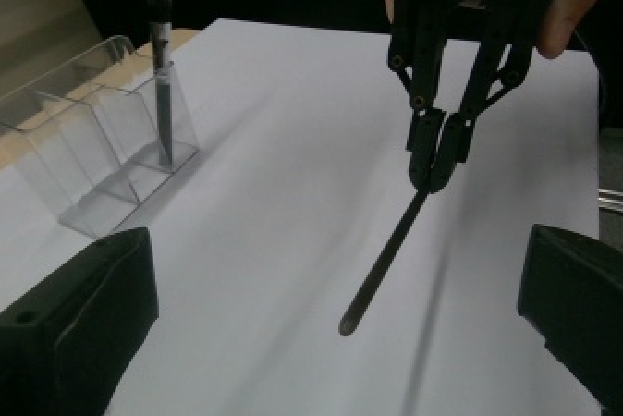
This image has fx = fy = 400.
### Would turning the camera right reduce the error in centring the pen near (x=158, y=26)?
no

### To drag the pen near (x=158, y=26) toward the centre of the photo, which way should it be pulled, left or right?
right

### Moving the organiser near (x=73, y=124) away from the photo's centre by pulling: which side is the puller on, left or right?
left

